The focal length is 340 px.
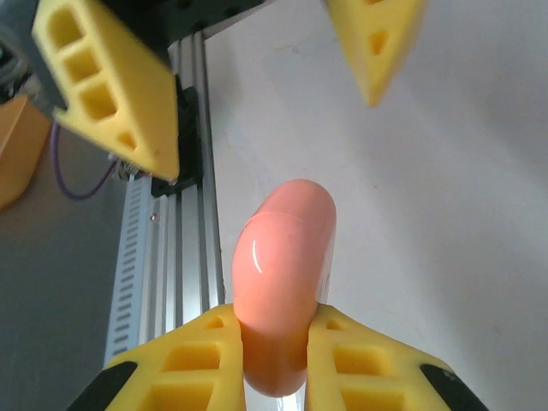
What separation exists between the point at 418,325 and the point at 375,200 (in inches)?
4.22

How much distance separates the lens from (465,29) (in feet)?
1.16

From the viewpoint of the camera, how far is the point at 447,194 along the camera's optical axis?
0.27m

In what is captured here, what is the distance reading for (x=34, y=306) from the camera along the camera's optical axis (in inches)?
15.90

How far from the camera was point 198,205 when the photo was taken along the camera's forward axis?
383mm

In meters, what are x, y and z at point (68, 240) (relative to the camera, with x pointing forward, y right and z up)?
(0.448, -0.273, -0.047)

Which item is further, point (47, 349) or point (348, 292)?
point (47, 349)

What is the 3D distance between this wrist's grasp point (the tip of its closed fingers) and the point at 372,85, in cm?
7.3

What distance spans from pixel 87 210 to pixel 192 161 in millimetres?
180

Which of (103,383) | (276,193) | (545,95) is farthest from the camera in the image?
(545,95)

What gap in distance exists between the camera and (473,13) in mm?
361

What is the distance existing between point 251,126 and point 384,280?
25.2cm

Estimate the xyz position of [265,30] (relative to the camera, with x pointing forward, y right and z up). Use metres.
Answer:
(0.534, -0.010, 0.280)

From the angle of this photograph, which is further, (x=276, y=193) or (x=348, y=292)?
(x=348, y=292)

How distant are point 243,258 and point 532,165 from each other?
27.1 centimetres

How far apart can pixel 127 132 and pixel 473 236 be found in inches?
9.41

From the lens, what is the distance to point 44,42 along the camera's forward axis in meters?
0.10

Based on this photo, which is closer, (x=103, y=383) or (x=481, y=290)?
(x=103, y=383)

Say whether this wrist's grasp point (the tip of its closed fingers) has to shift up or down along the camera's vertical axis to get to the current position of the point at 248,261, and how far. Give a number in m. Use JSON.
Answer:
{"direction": "up", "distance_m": 0.021}

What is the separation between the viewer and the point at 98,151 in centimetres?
54.7

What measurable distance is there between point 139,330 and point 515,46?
0.45 meters

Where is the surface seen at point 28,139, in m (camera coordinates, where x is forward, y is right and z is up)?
(0.595, -0.436, 0.119)

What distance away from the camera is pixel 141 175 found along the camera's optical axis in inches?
17.65

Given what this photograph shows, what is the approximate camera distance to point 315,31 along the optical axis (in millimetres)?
472

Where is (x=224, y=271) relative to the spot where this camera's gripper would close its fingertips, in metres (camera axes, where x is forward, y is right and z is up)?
(0.222, -0.046, -0.028)

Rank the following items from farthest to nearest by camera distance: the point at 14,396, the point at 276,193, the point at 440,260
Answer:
the point at 14,396 → the point at 440,260 → the point at 276,193

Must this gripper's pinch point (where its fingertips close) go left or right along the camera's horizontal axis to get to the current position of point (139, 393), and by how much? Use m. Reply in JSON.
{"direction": "left", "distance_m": 0.023}
